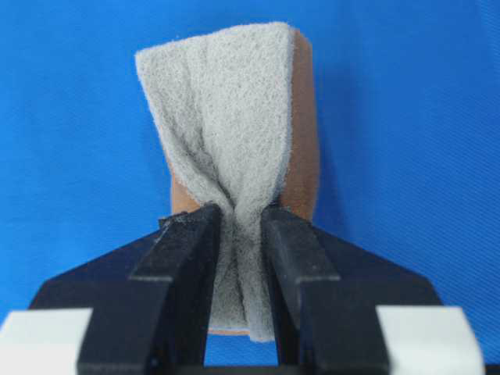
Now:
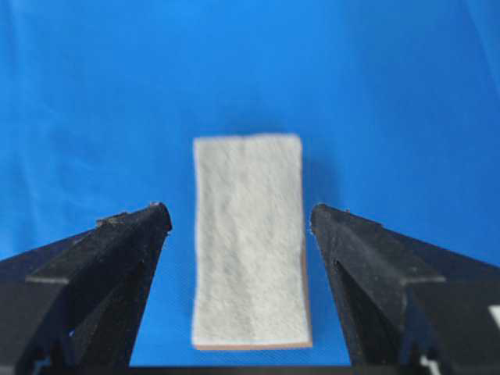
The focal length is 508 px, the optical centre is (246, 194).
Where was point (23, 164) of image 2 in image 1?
out of view
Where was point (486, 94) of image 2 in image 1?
out of view
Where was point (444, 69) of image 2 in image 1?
out of view
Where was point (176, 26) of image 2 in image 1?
out of view
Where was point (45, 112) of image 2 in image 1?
out of view
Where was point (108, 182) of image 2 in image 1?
out of view
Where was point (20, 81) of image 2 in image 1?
out of view
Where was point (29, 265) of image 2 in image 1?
on the gripper
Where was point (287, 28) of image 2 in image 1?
out of view
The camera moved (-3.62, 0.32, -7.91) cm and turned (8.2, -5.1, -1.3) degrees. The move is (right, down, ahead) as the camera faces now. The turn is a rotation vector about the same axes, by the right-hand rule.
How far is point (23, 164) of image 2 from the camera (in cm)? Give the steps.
Match in image 1: out of view, so can't triangulate
Depth ≈ 31.4 cm
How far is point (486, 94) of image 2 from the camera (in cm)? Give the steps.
Match in image 1: out of view, so can't triangulate
Depth ≈ 29.9 cm
